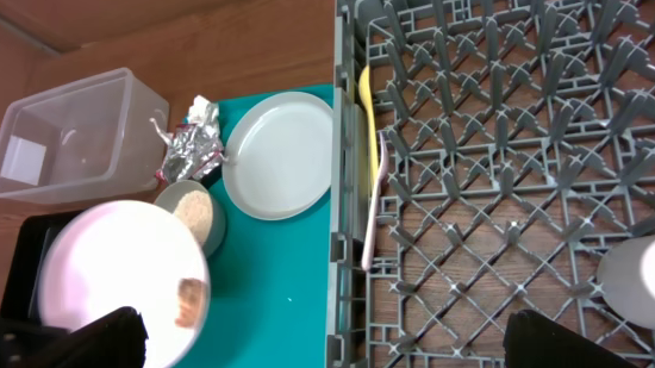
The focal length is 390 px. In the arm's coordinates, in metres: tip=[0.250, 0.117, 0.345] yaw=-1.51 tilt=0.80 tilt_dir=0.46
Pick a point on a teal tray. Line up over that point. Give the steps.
Teal tray: at (254, 360)
Going straight down, the gripper lands at: (449, 311)
Gap right in the picture ≈ -0.239 m
Gap up in the picture ≈ -0.061 m
Picture right, in the arm's axes = (cos(yaw), sin(yaw)) = (cos(-1.51), sin(-1.51)) = (0.061, -0.998)
Picture up, in the arm's axes = (-sin(yaw), cos(yaw)) = (0.998, 0.061)
Move = gap right × picture right + gap up × picture up = -0.239 × (0.061, -0.998) + (-0.061) × (0.998, 0.061) = (-0.075, 0.235) m
Goal = tip + move = (0.250, 0.117) + (-0.075, 0.235) = (0.175, 0.352) m
Distance to move = √((-0.075)² + 0.235²) = 0.247 m
Lined up before the move (within 0.02 m)? 0.247 ≥ 0.02, so no
